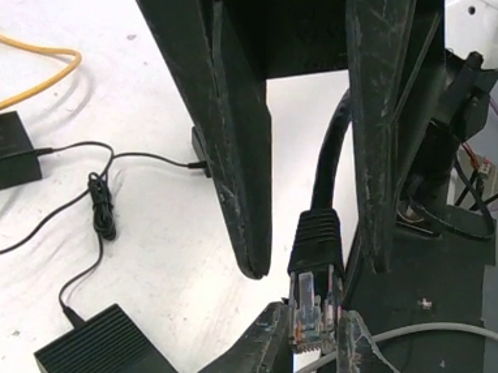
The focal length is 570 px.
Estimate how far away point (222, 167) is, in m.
0.149
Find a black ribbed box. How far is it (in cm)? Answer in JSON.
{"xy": [104, 368], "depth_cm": 38.5}
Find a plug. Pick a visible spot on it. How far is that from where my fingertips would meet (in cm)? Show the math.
Where the fingertips would meet: pixel (315, 319), depth: about 14.9 cm
Plug: pixel (316, 270), depth: about 14.2 cm
Forward = object depth - fingertip depth = 14.2 - 14.9 = -0.7 cm
Right of the fingertips: about 0.1 cm
Down from the fingertips: about -1.3 cm
Total distance = sqrt(forward^2 + right^2 + down^2) = sqrt((-0.7)^2 + 0.1^2 + (-1.3)^2) = 1.5 cm
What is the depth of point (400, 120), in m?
0.175
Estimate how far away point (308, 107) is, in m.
0.640
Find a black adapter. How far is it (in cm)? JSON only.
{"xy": [1, 166], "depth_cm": 47.2}
